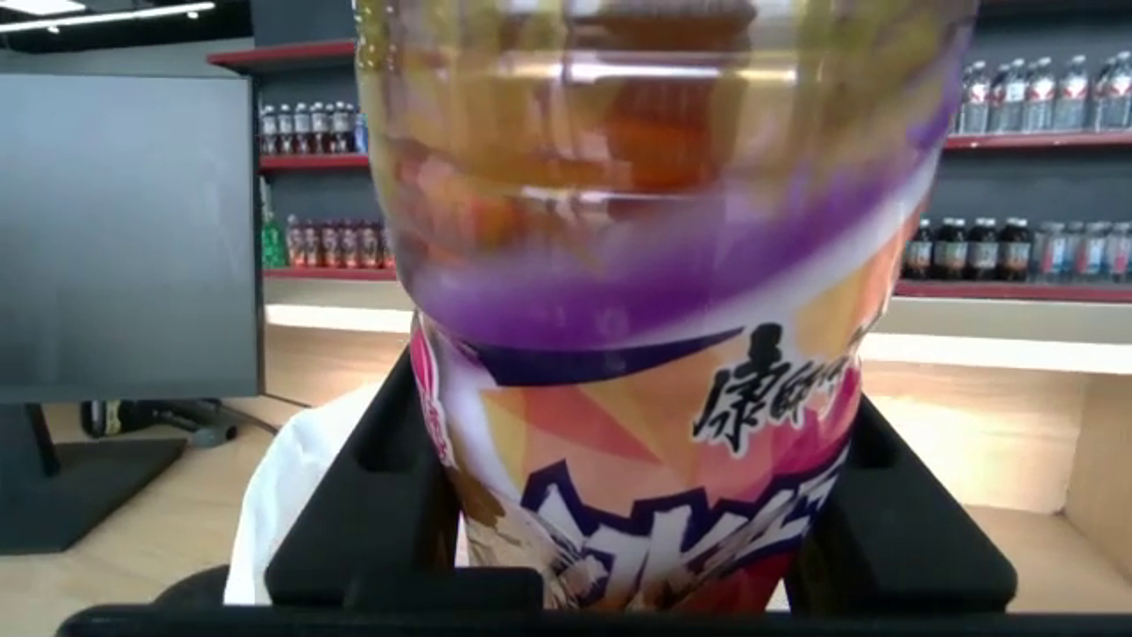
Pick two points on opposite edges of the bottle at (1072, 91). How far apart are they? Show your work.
Physical span ~ 17.2 cm
Edge pixels: (1069, 129), (1076, 55)
Span in pixels = sqrt((1076 - 1069)**2 + (129 - 55)**2) = 74 px
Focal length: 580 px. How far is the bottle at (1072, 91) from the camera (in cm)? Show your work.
Distance from the camera = focal length * physical span / span in pixels = 580 * 17.2 / 74 = 134.8 cm
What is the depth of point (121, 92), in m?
0.503
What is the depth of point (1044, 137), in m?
1.455
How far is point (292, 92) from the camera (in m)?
1.792
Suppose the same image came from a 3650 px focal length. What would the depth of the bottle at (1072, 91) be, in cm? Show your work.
Distance from the camera = focal length * physical span / span in pixels = 3650 * 17.2 / 74 = 848.4 cm
